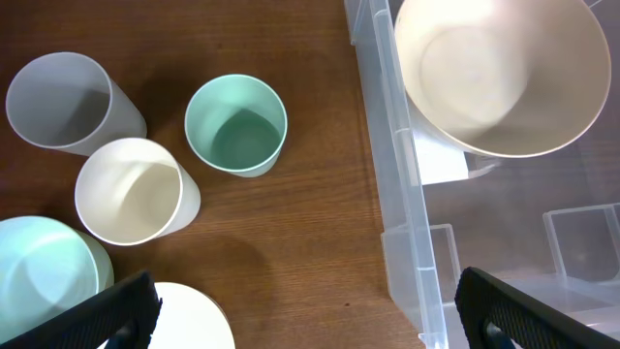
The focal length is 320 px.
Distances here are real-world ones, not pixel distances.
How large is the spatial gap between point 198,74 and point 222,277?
0.693 feet

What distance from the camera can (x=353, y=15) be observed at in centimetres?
33.7

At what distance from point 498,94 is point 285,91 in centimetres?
22.9

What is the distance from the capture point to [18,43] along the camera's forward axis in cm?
33.2

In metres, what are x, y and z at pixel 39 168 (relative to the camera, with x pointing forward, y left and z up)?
(0.308, 0.269, 0.007)

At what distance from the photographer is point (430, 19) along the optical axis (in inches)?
12.88

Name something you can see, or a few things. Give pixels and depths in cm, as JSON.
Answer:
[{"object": "grey cup", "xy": [63, 102], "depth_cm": 27.5}, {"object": "green cup", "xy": [235, 123], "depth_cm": 30.9}, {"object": "white cup", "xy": [131, 189], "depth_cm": 28.2}]

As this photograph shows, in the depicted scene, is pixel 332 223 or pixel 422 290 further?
pixel 332 223

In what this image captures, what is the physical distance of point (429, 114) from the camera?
33.0 centimetres

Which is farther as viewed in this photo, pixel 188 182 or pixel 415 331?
pixel 415 331

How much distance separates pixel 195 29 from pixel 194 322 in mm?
297

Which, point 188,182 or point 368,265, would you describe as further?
point 368,265

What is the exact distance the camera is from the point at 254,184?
1.032 feet

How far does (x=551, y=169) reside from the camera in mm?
331

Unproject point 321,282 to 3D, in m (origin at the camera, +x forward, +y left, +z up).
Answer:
(0.300, -0.010, -0.102)

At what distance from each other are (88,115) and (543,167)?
0.464 m

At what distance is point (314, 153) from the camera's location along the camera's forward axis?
323 millimetres

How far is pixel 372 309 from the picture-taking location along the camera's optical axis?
0.976ft
